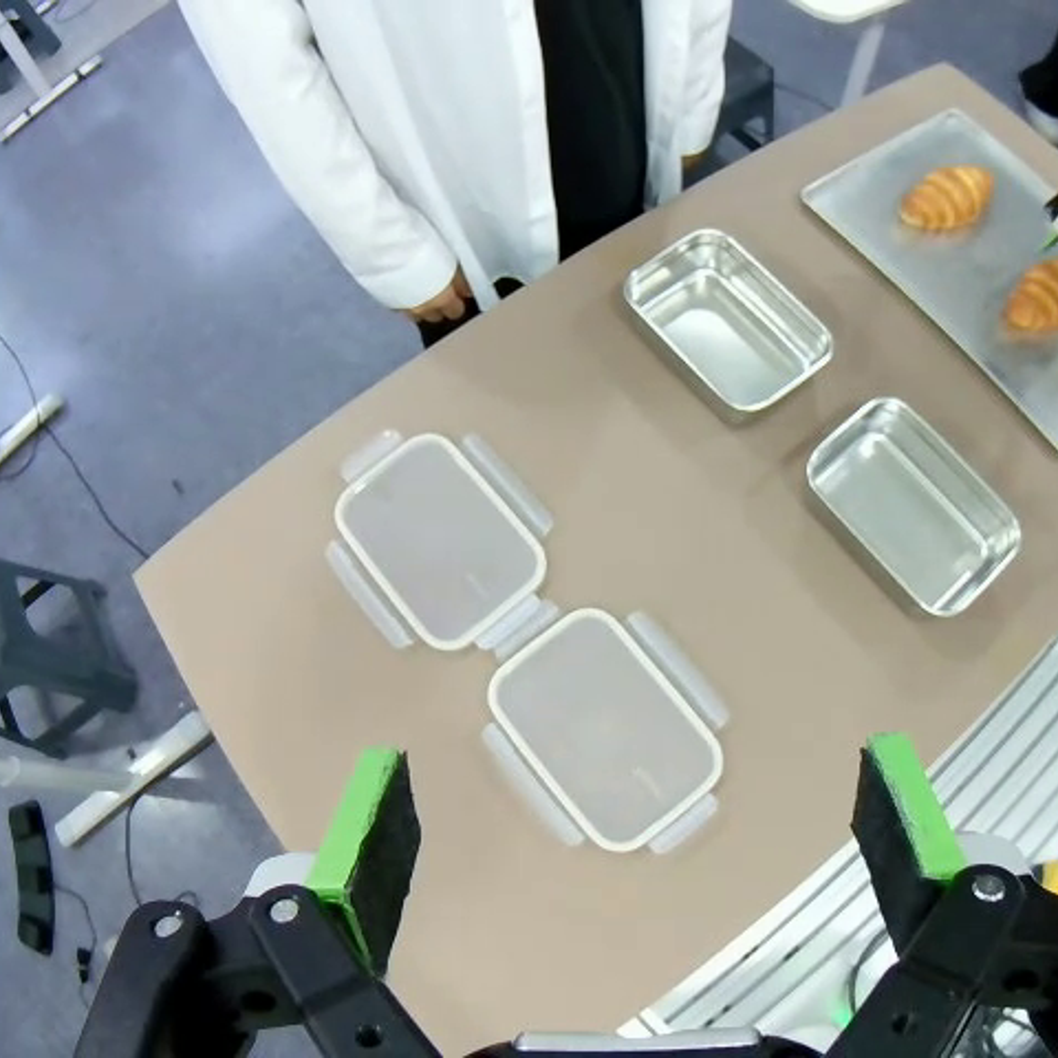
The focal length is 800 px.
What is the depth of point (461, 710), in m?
0.65
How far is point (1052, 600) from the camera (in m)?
0.69
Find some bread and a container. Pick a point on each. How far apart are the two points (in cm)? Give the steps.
Bread: pixel (953, 197), depth ~ 78.4 cm
Container: pixel (741, 340), depth ~ 76.0 cm
Offset across the image ~ 31.0 cm
Depth offset = 78.4 - 76.0 = 2.4 cm
Total distance = sqrt(offset across the image**2 + depth offset**2) = sqrt(31.0**2 + 2.4**2) = 31.1 cm
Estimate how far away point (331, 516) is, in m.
0.70
